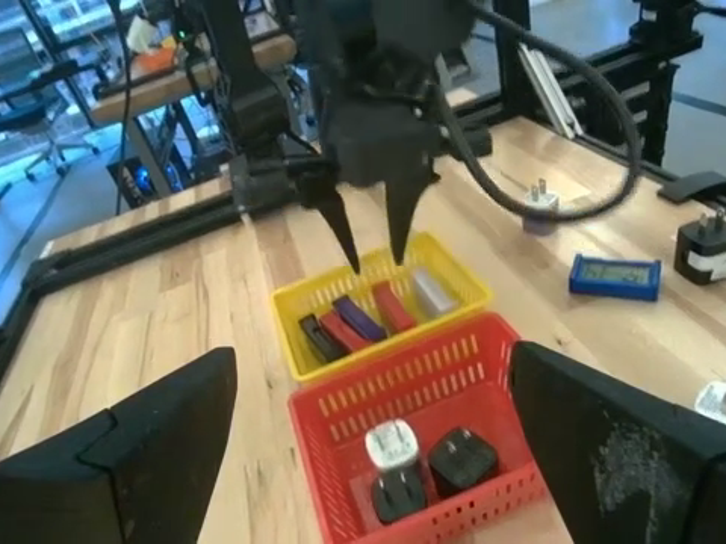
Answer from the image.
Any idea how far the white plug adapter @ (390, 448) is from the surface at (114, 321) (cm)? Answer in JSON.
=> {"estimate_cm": 40.7}
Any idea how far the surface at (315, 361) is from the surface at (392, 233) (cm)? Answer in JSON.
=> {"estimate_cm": 12.1}
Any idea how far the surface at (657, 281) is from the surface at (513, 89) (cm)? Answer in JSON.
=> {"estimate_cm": 40.5}
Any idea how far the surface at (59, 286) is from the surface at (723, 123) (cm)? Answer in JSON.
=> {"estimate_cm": 252.2}
